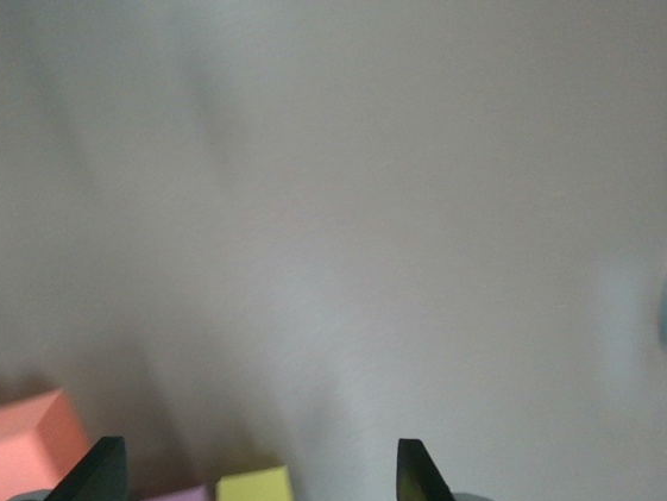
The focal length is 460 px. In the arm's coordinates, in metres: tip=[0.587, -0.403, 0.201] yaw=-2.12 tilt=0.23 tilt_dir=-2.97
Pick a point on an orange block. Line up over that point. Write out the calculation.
Orange block: at (23, 446)
Going straight down, the gripper lands at: (237, 304)
Offset right in the image ≈ -0.150 m
Offset up in the image ≈ -0.075 m
Image right, in the arm's axes = (cos(yaw), sin(yaw)) = (cos(-2.12), sin(-2.12)) = (-0.522, -0.853)
Image up, in the arm's axes = (-sin(yaw), cos(yaw)) = (0.853, -0.522)
Move = offset right × image right + offset up × image up = -0.150 × (-0.522, -0.853) + (-0.075) × (0.853, -0.522) = (0.014, 0.167) m
New position = tip + move = (0.587, -0.403) + (0.014, 0.167) = (0.601, -0.236) m
Length of the move = √(0.014² + 0.167²) = 0.168 m
Lined up already (within 0.02 m)? 0.168 ≥ 0.02, so no
